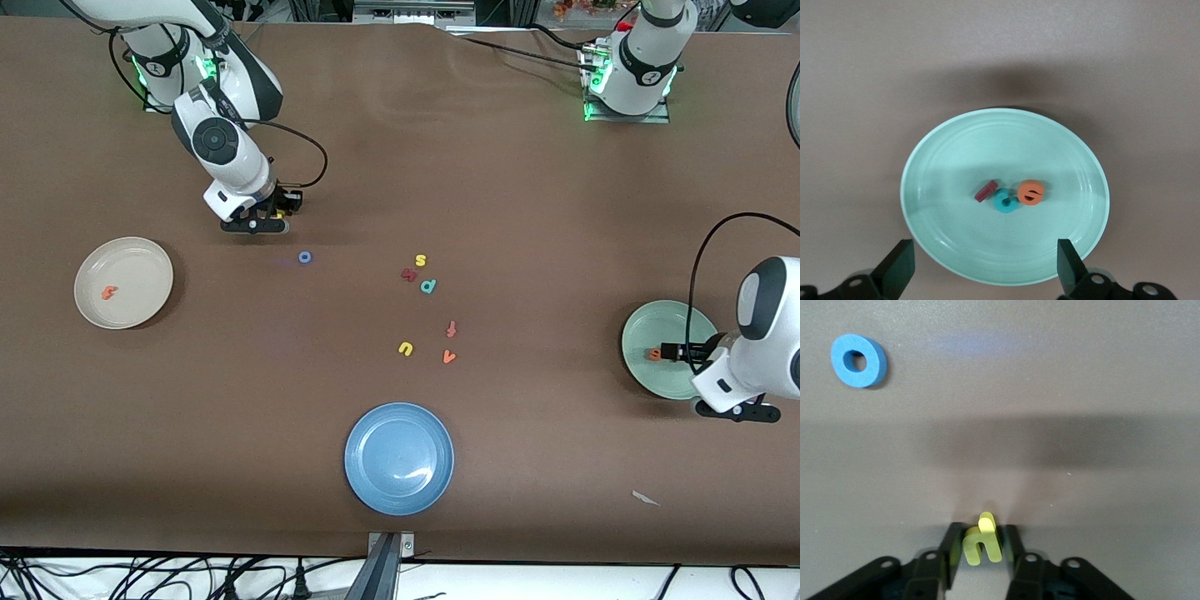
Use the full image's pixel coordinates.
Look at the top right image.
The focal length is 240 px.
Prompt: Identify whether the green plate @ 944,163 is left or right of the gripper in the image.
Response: I'm going with left.

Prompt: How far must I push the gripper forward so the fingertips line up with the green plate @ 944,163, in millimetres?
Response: Around 71 mm forward.

